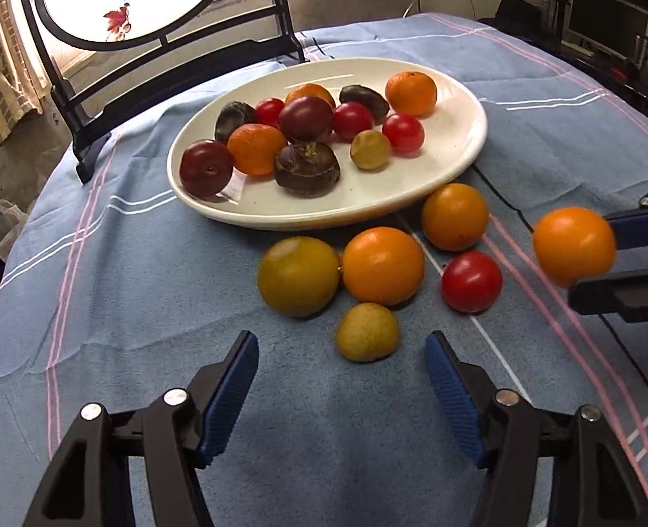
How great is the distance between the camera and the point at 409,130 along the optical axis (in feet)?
0.63

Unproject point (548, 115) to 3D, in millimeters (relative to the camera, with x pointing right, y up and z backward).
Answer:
(241, 161, -239)

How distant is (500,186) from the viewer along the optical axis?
184 mm

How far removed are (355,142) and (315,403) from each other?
0.522ft

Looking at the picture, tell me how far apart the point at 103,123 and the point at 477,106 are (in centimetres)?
47.6

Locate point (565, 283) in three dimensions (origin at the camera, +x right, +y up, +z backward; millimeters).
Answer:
(94, -8, -93)

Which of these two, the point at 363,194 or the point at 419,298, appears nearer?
the point at 419,298

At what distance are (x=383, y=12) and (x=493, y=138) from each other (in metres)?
1.06

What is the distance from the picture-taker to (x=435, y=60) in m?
0.35

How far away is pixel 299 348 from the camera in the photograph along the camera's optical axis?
143 mm

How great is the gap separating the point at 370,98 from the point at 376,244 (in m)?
0.15

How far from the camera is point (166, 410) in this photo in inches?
2.68

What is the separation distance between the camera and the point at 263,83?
29.0 cm

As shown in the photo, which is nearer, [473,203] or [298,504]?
[298,504]

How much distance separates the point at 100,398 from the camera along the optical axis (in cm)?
13.4

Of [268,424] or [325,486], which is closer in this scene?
[325,486]

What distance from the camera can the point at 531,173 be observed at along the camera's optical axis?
18.0 cm

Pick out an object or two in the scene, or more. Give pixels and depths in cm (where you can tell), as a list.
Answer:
- dark monitor (605,21)
- blue striped tablecloth (143,250): 20.3 cm
- black hat (513,9)
- small yellow fruit (368,332): 12.2 cm
- plate (465,149): 17.5 cm
